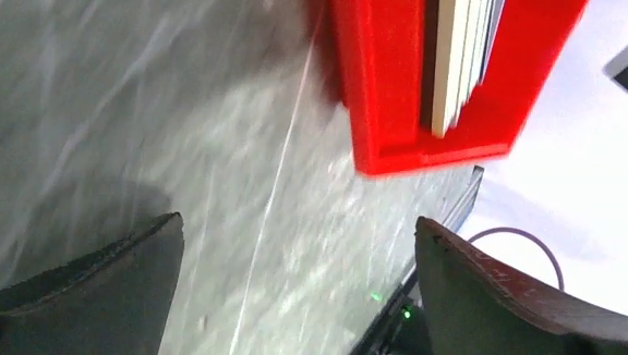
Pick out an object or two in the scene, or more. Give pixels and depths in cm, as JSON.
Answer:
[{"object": "bin", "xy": [367, 36], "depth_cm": 15.2}]

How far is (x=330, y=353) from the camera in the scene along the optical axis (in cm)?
38.7

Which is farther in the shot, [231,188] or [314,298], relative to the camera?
[314,298]

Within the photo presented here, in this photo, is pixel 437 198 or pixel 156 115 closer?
pixel 156 115

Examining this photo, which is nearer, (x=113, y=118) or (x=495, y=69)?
(x=113, y=118)

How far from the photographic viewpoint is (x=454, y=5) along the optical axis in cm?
14.5

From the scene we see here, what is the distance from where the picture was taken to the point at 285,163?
20.5 centimetres

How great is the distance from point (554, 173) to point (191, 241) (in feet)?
1.971

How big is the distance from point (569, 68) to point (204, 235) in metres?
0.544

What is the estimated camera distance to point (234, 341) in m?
0.232

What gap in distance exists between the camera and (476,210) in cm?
74.7

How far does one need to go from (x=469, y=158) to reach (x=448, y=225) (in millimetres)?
463

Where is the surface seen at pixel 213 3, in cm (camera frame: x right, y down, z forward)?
(-2.9, -5.0, 13.5)

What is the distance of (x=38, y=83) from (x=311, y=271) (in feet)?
0.671

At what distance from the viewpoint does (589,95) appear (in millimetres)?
565

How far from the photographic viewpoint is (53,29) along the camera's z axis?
10.0cm

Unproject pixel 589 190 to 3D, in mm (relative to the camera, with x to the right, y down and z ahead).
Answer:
(368, 16, 623)

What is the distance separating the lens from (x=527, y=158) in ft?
2.145
